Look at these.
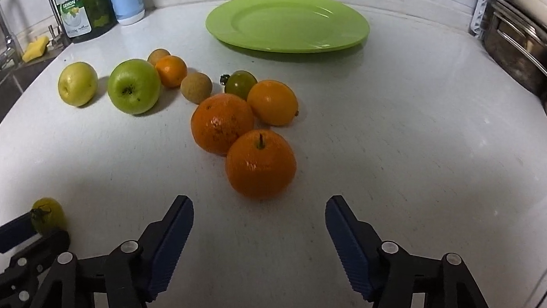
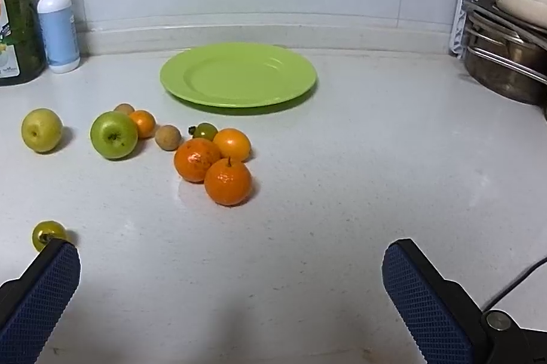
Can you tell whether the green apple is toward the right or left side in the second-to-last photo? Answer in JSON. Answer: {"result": "left"}
